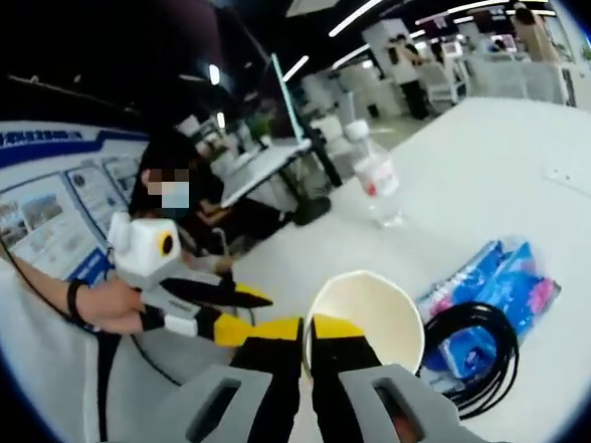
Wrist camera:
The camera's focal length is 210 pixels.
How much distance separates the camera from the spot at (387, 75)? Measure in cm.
294.7 centimetres, roughly.
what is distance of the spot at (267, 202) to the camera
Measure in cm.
Estimated at 169.3 centimetres.
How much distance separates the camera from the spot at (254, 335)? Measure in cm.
8.0 centimetres from the camera.
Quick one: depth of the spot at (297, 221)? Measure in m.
Roughly 0.496 metres from the viewpoint.
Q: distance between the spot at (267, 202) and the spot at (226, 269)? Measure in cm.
~98.3 centimetres
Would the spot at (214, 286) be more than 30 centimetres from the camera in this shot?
No
